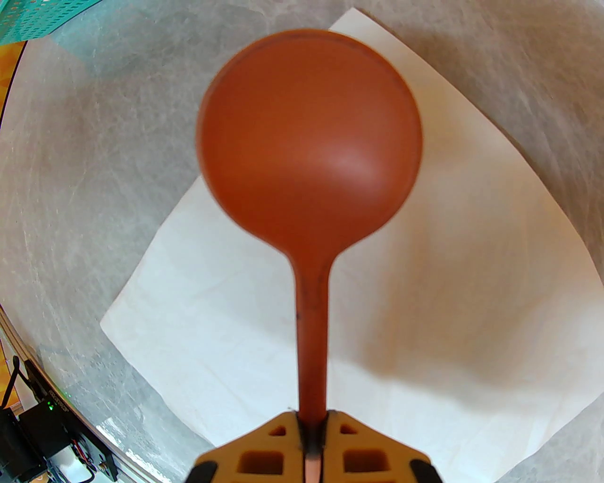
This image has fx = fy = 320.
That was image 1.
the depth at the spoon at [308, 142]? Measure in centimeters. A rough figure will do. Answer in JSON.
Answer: {"value_cm": 6}
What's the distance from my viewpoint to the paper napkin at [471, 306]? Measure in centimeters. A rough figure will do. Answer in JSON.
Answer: {"value_cm": 10}
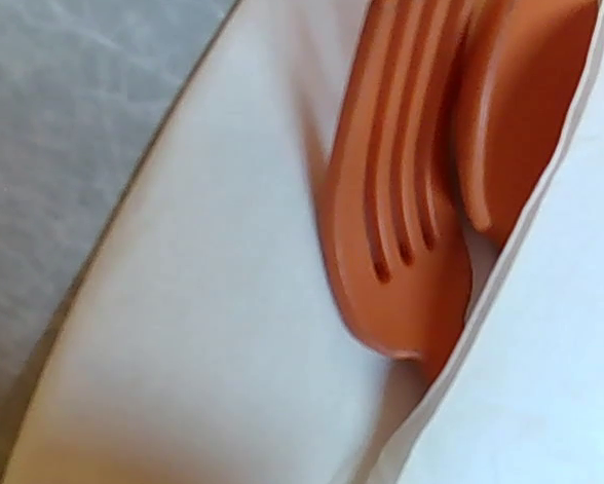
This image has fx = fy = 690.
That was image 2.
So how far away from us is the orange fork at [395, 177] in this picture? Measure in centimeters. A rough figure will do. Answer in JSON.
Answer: {"value_cm": 8}
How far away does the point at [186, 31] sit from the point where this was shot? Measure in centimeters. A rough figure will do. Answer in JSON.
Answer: {"value_cm": 7}
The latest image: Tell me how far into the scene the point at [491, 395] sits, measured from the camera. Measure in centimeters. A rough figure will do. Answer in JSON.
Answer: {"value_cm": 9}
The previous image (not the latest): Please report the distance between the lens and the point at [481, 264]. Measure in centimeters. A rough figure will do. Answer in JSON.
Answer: {"value_cm": 10}
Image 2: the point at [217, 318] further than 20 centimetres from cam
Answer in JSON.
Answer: {"value": false}
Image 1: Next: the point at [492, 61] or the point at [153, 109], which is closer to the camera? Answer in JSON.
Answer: {"value": "point at [492, 61]"}
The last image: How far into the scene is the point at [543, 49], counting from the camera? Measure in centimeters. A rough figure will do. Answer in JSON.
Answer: {"value_cm": 9}
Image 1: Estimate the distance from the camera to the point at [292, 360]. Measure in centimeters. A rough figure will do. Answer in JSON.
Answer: {"value_cm": 13}
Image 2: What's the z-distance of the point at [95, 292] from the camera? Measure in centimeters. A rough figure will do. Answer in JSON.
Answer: {"value_cm": 7}
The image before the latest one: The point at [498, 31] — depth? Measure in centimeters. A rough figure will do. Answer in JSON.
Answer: {"value_cm": 8}
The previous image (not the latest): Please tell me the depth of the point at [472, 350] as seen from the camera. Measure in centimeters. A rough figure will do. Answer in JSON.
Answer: {"value_cm": 10}
